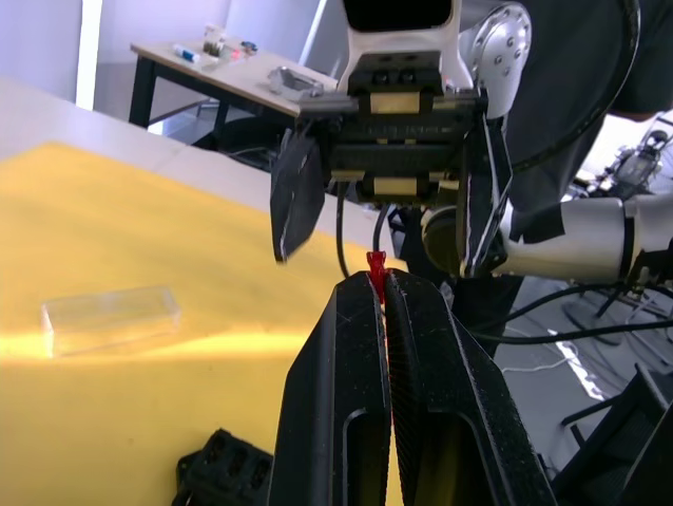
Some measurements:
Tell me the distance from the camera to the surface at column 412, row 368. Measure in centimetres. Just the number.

6.4

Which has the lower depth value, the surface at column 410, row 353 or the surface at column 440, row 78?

surface at column 410, row 353

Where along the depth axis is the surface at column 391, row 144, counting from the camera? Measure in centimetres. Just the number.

17.3

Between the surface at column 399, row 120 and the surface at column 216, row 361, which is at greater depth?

surface at column 216, row 361

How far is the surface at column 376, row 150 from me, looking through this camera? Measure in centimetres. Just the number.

17.4

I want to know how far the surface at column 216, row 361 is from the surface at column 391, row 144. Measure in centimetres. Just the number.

23.9

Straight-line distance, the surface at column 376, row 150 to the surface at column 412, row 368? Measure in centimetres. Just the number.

12.6

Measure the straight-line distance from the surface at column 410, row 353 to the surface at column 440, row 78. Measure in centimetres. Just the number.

12.2

